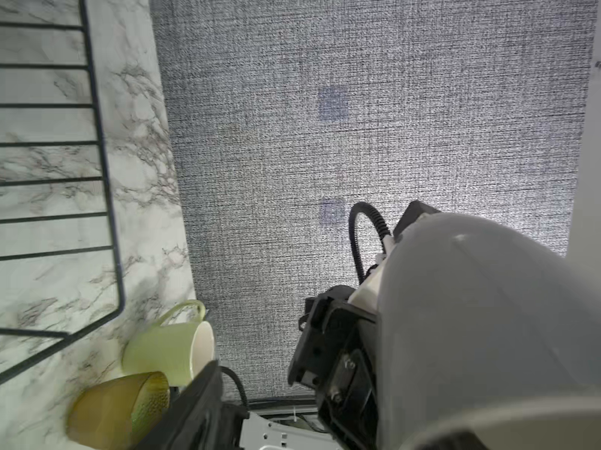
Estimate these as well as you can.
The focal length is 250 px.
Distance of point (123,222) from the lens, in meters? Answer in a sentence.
The range from the camera to point (123,222) is 0.377 m.
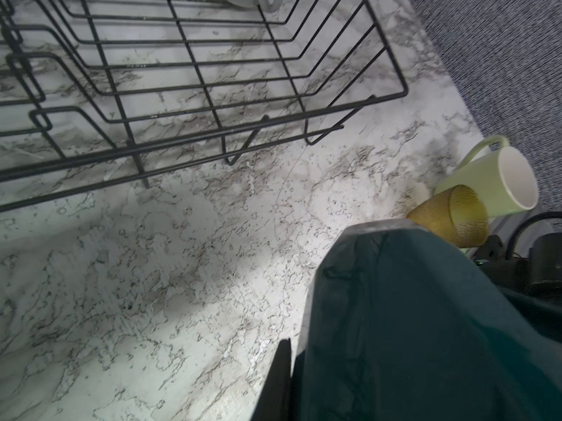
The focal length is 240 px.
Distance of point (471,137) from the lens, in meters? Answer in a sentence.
The range from the camera to point (471,137) is 0.465 m.
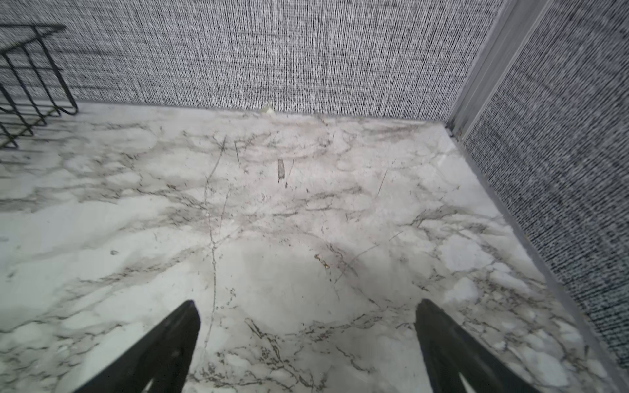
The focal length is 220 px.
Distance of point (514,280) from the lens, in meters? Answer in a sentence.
The range from the camera to point (514,280) is 0.224 m.
